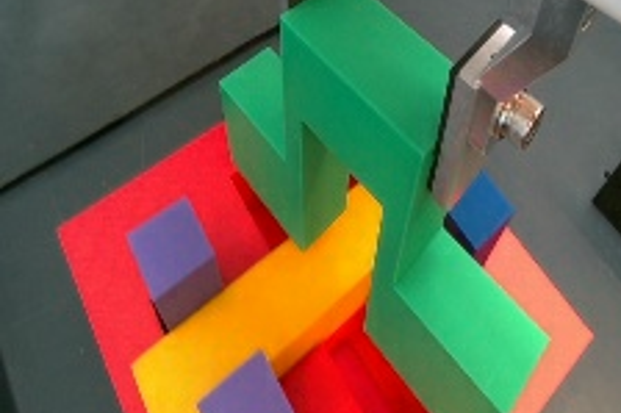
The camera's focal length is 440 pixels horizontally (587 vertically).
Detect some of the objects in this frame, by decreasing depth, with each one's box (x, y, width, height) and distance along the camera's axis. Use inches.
1. blue block: [446, 172, 67, 83], 8.7 in
2. purple block: [128, 197, 97, 133], 7.7 in

